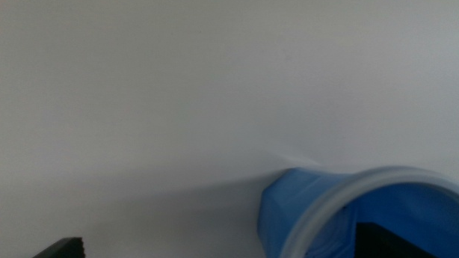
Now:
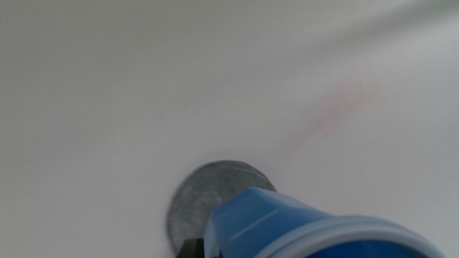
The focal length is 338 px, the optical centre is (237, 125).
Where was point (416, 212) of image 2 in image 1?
out of view
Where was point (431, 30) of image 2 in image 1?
out of view
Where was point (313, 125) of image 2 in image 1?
out of view
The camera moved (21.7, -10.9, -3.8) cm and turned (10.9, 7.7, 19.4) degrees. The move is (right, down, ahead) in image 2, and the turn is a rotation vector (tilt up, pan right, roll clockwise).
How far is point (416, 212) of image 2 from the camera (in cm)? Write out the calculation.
In image 1: out of view, so can't triangulate
Estimated depth ≈ 29.8 cm
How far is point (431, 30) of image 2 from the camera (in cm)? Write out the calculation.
In image 1: out of view, so can't triangulate
Estimated depth ≈ 33.0 cm
